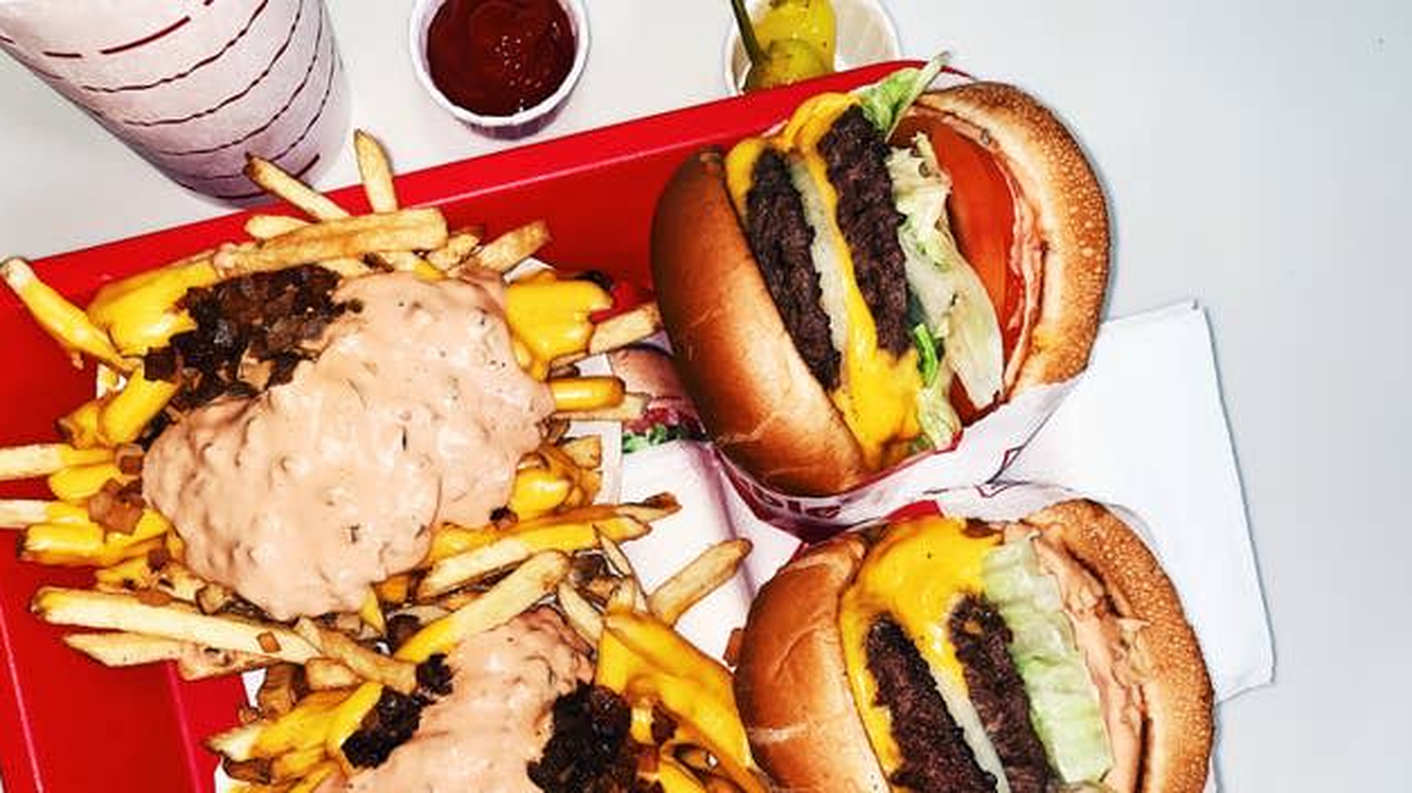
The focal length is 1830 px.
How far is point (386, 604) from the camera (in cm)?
56.3
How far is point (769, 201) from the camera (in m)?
0.53
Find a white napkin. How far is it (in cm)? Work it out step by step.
Pixel: (1165, 478)
Opposite edges: (1106, 325), (1255, 685)
Span in the image = √((1255 − 1106)² + (685 − 325)²) = 390 px
Physical span ≈ 12.6 cm
Distance = focal length × physical span ÷ span in the image = 1830 × 12.6 ÷ 390 = 59.1 cm
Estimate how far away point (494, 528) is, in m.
0.56
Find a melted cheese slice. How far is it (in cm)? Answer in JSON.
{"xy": [924, 613], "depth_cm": 51.8}
